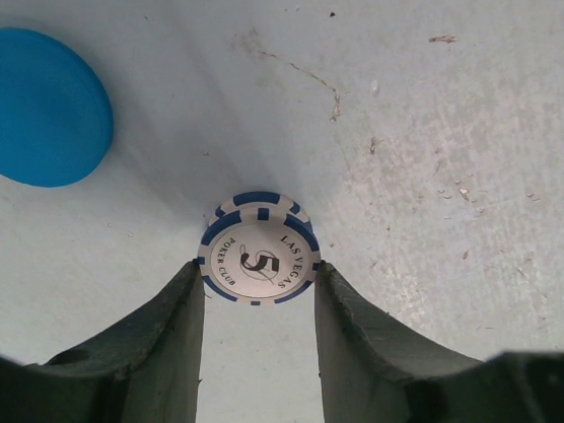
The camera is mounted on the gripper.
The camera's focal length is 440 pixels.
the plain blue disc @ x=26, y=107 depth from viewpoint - 13.1 cm
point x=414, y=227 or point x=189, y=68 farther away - point x=414, y=227
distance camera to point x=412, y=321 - 19.2 cm
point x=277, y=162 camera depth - 14.8 cm
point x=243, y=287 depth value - 14.6 cm
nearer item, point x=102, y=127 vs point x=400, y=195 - point x=102, y=127
